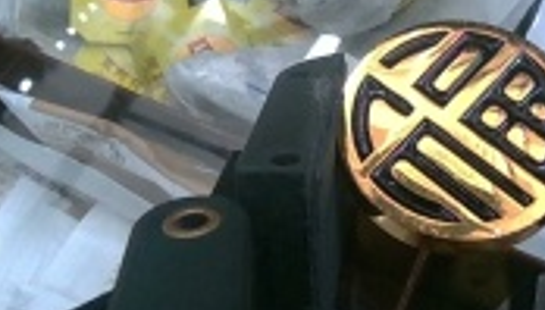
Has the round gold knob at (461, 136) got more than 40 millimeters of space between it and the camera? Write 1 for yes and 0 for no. 1
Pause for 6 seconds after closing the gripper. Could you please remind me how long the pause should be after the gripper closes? The pause should be 6 seconds.
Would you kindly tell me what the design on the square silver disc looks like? The disc is round and gold, with a black character-like design.
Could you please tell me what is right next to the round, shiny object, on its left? A dark gripper part
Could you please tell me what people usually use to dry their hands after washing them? A towel
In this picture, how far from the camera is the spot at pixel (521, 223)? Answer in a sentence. That's 81 millimeters.
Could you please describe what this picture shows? A shiny round object with a raised black design sits beside dark gripper parts, with clear plastic and yellow packaging blurred behind them.
